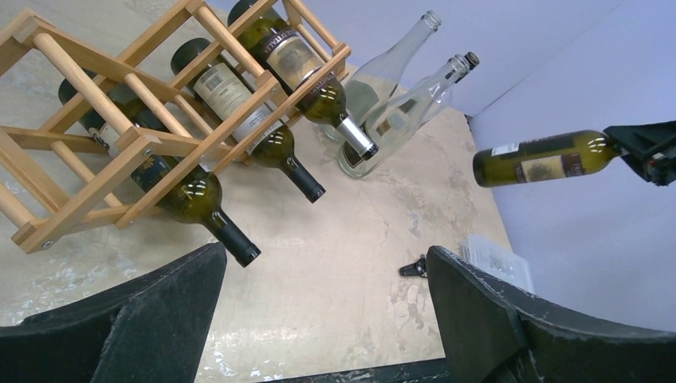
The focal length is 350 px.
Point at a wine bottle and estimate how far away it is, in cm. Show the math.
Position in the image: (393, 123)
Opposite edges: (342, 170), (470, 52)
Size in pixels = √((470 - 342)² + (170 - 52)²) = 174 px
Real size ≈ 31.5 cm
Depth = focal length · real size / size in pixels = 350 · 31.5 / 174 = 63.4 cm
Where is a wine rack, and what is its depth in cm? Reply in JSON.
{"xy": [29, 33], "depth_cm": 24.7}
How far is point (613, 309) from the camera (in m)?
0.742
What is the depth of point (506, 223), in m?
0.992
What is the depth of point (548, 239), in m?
0.885
